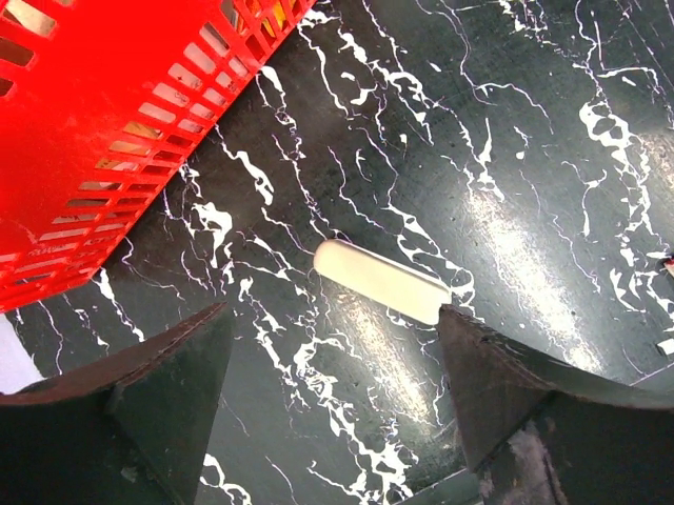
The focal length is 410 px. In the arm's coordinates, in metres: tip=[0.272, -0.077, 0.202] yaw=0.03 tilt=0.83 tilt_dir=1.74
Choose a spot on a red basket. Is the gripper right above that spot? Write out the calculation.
Red basket: pixel (116, 86)
Where the gripper would land: (367, 275)
Gap right in the image ≈ -0.126 m
Gap up in the image ≈ 0.105 m
Image right, in the arm's axes = (cos(yaw), sin(yaw)) = (cos(0.03), sin(0.03)) = (1.000, 0.030)
Image up, in the arm's axes = (-sin(yaw), cos(yaw)) = (-0.030, 1.000)
Move = gap right × image right + gap up × image up = -0.126 × (1.000, 0.030) + 0.105 × (-0.030, 1.000) = (-0.129, 0.101) m
Target = tip + move = (0.272, -0.077) + (-0.129, 0.101) = (0.143, 0.024) m
Distance to move = √((-0.129)² + 0.101²) = 0.164 m
Lined up (within 0.02 m)? 0.164 ≥ 0.02, so no
